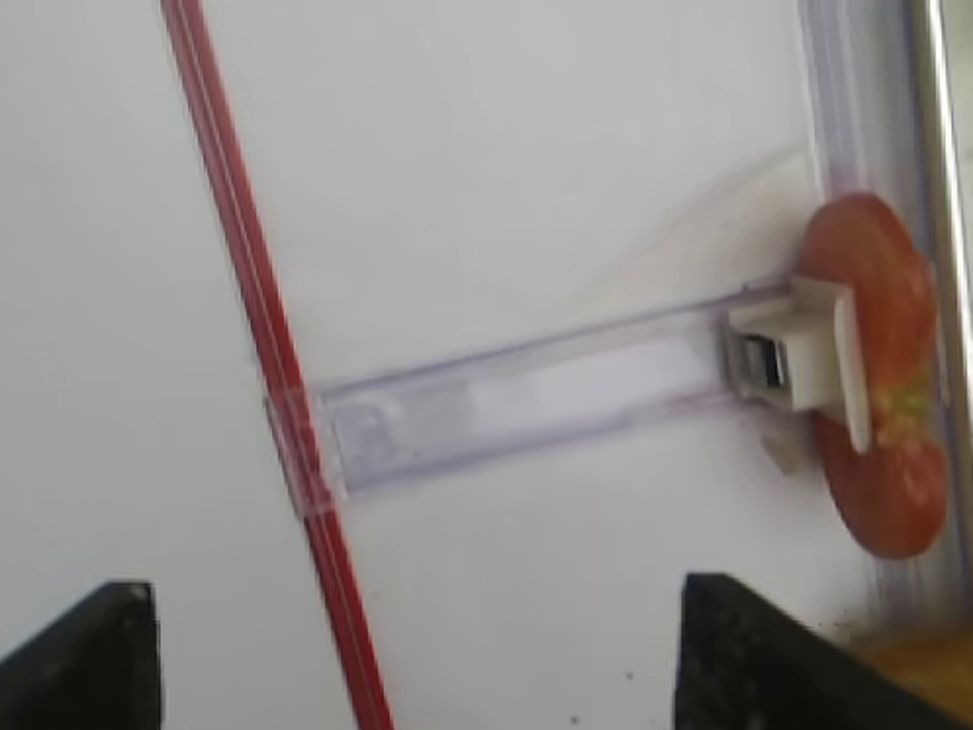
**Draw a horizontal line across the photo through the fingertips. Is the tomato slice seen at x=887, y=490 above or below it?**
Above.

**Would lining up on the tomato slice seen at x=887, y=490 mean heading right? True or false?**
True

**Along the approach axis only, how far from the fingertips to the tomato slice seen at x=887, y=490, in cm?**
11.0 centimetres.

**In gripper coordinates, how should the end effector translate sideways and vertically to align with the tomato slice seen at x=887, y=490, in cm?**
11.6 centimetres to the right, 3.1 centimetres down.

